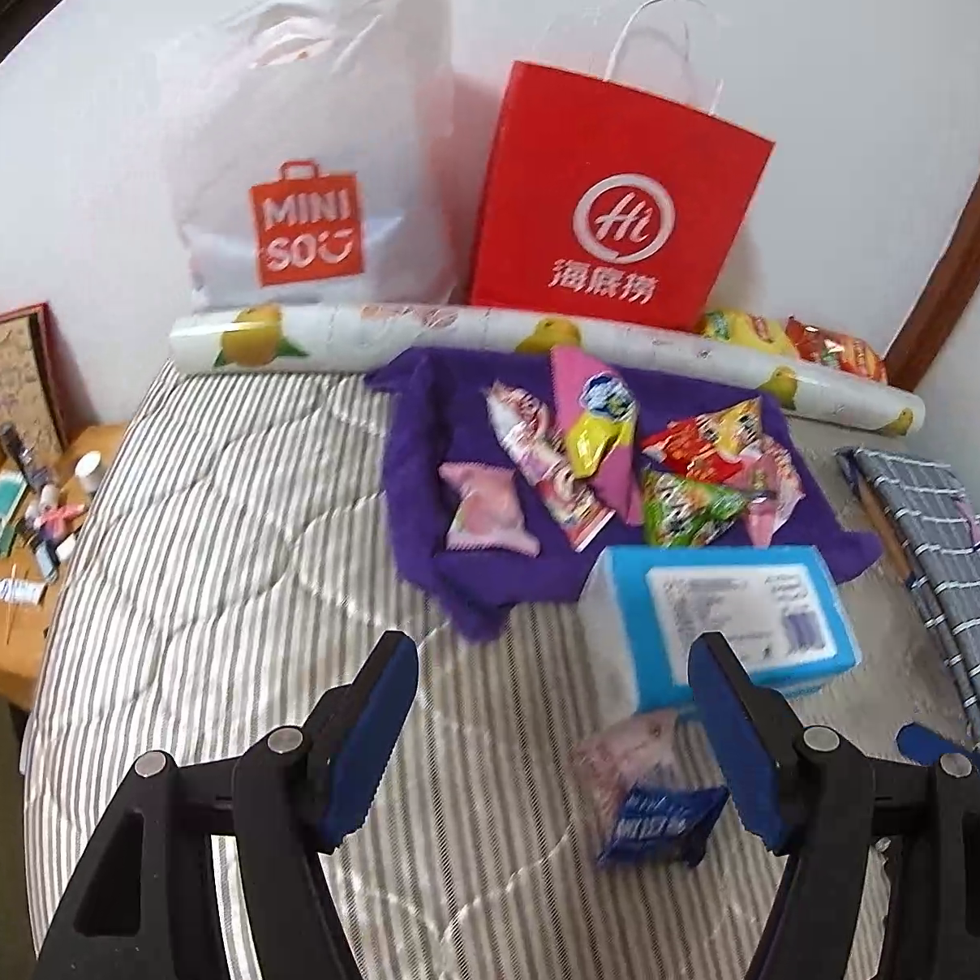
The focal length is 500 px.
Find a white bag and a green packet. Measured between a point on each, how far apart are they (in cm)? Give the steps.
White bag: pixel (285, 165), depth ≈ 25.3 cm
Green packet: pixel (686, 513), depth ≈ 31.6 cm
Difference in the image plane ≈ 37.2 cm
Depth difference = 31.6 - 25.3 = 6.3 cm
Distance = √(difference in the image plane² + depth difference²) = √(37.2² + 6.3²) = 37.7 cm
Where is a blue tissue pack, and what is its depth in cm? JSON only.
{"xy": [646, 605], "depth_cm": 24.4}
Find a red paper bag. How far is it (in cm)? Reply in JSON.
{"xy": [614, 199], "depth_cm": 34.9}
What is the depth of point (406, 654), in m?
0.107
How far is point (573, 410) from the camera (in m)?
0.326
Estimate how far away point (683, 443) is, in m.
0.390
